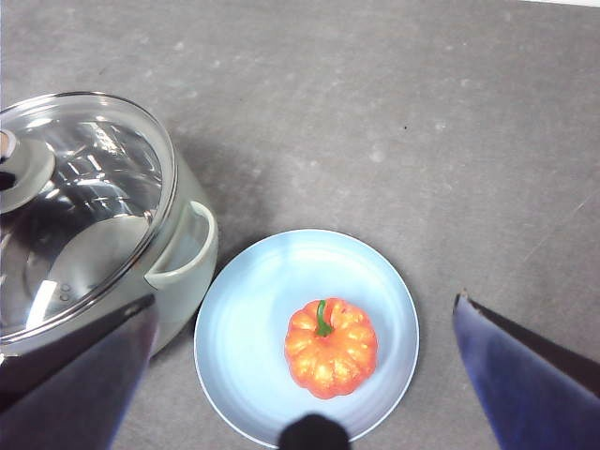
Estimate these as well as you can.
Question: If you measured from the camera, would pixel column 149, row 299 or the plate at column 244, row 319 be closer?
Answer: pixel column 149, row 299

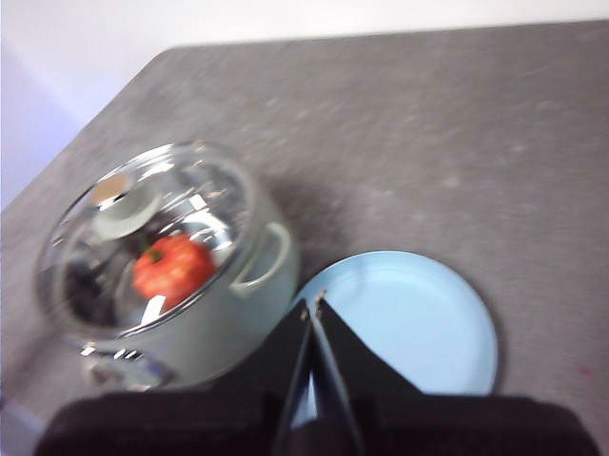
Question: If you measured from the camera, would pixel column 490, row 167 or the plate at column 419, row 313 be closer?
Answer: the plate at column 419, row 313

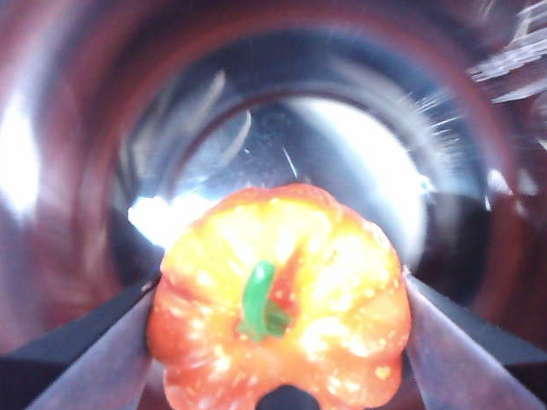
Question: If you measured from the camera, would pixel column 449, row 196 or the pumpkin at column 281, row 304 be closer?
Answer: the pumpkin at column 281, row 304

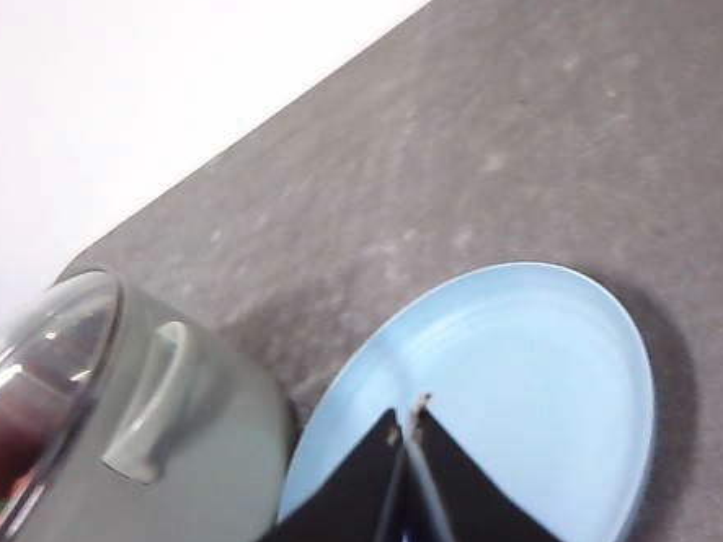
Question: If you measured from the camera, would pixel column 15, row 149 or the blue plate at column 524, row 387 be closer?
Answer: the blue plate at column 524, row 387

